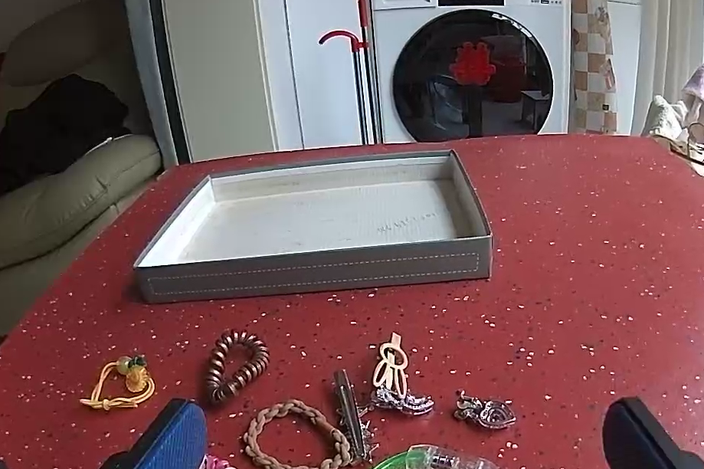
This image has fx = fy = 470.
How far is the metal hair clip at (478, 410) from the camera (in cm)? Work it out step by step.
True size: about 3.4 cm
Edges: (456, 406), (516, 419)
Size in pixels = sqrt((516 - 456)^2 + (419 - 406)^2) = 61 px
Distance from the camera = focal length * true size / size in pixels = 470 * 3.4 / 61 = 26.2 cm
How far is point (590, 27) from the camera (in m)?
1.292
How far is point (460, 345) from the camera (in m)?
0.301
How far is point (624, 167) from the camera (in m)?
0.553
